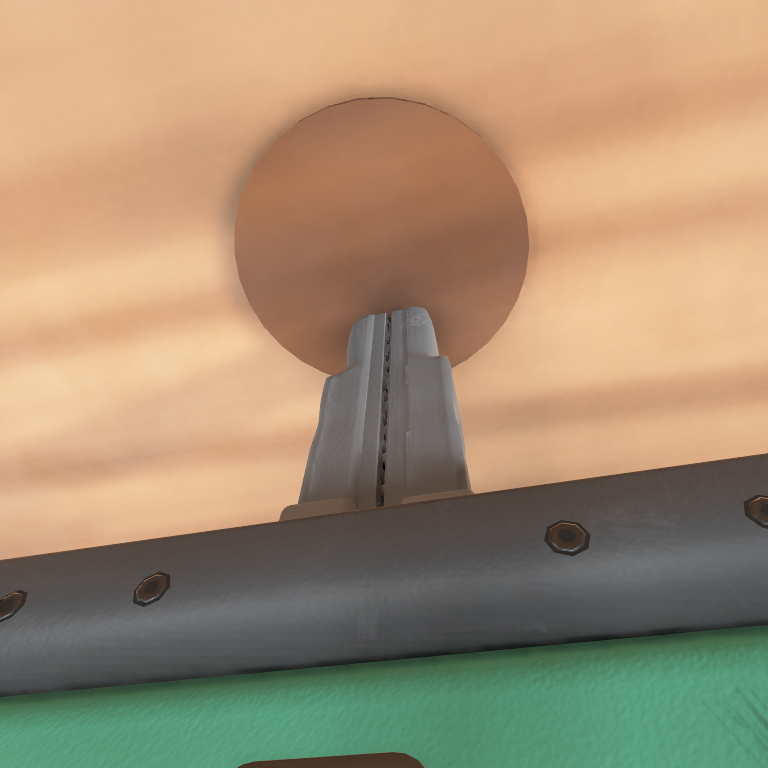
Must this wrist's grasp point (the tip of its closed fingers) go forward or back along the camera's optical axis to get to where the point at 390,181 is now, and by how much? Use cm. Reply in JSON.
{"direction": "back", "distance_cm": 2.2}

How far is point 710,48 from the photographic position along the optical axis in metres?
0.117

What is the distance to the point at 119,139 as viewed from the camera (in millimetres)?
131

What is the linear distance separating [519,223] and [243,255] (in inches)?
2.93

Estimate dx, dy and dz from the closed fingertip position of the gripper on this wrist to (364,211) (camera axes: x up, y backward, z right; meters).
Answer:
(0.032, 0.017, -0.009)

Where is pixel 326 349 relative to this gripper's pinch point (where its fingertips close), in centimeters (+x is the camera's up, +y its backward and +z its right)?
(-0.2, -0.6, -2.1)

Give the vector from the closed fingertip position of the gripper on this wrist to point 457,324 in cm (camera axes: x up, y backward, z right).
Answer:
(0.5, 0.0, 1.8)

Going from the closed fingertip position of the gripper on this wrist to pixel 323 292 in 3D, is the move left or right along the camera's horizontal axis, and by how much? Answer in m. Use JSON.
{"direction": "left", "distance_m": 0.021}

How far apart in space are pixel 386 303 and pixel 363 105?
0.166 ft

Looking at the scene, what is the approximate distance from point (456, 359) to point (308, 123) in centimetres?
7.6

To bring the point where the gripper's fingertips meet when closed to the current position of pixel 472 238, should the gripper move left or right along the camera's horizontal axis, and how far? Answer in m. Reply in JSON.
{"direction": "right", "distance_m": 0.020}

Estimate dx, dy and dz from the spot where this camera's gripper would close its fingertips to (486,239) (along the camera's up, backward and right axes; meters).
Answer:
(0.026, 0.014, 0.024)

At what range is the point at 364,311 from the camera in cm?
15.1

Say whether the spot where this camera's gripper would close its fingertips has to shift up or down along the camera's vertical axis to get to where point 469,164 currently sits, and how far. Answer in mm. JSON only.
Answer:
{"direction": "up", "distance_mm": 41}

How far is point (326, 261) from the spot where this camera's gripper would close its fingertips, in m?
0.030

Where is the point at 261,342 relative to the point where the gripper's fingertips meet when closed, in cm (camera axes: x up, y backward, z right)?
(0.0, -1.0, -4.2)

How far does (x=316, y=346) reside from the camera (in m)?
0.158

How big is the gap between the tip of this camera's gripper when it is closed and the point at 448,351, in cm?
1.7

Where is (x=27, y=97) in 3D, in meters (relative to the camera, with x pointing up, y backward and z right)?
(0.069, -0.126, -0.086)

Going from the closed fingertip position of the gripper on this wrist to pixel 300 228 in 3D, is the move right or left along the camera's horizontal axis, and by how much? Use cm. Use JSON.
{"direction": "left", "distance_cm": 2.6}
